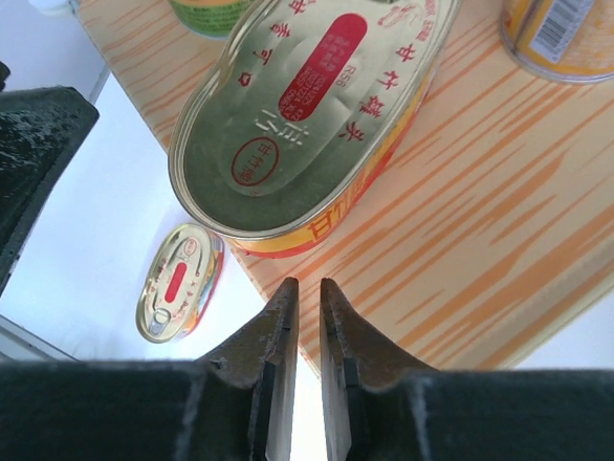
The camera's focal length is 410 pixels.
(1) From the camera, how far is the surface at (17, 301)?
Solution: 58.0 centimetres.
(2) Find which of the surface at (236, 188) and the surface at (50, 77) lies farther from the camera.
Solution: The surface at (50, 77).
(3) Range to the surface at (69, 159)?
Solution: 12.6 centimetres.
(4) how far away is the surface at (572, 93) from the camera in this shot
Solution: 17.1 centimetres.
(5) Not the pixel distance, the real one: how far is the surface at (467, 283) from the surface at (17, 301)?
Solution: 64.0 centimetres.
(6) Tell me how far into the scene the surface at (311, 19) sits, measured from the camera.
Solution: 15.7 centimetres.
